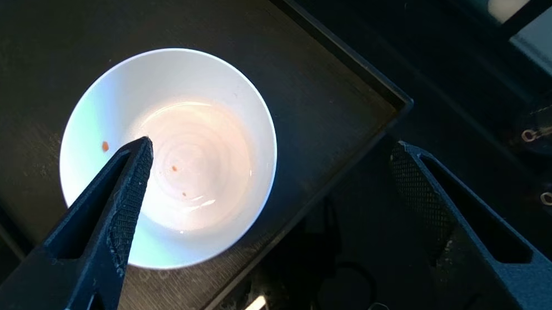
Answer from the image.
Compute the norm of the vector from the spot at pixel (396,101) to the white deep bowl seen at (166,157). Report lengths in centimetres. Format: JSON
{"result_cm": 15.7}

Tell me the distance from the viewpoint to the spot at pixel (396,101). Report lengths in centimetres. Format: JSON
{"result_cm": 24.5}

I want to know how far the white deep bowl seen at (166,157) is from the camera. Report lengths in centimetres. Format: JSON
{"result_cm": 23.3}

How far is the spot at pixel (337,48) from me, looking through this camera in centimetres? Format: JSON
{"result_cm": 25.2}

